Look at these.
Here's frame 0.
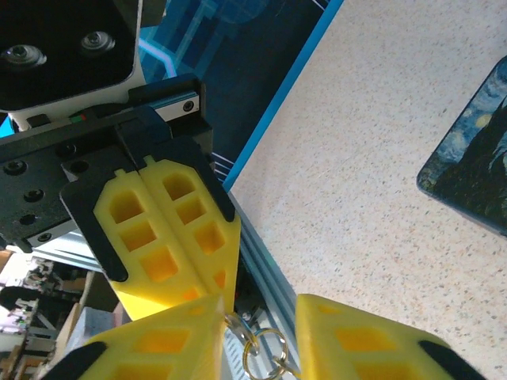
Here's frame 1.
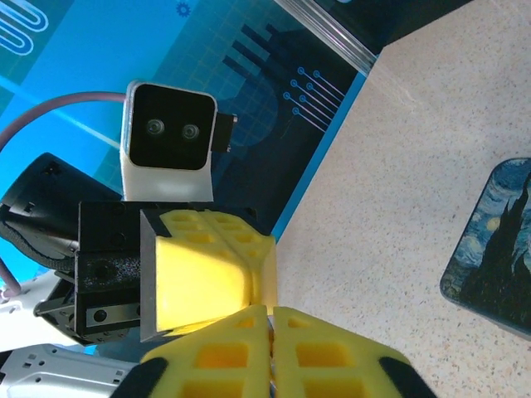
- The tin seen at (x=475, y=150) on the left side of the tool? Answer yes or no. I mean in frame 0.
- no
